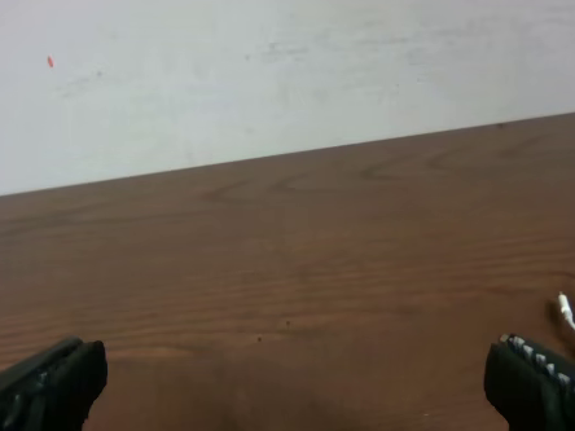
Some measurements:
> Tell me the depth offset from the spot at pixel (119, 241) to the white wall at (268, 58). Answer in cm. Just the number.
8.9
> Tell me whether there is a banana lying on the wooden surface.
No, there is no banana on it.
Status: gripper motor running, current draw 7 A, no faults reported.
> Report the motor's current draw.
7 A
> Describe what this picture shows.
A mostly bare brown wood-grain surface meets a scuffed white wall, with dark gripper fingers at the lower corners and a small whitish object at the right edge.
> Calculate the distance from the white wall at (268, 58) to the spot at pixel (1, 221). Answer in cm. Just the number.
39.2
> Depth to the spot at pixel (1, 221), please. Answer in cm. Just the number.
52.6
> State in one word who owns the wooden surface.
Unknown
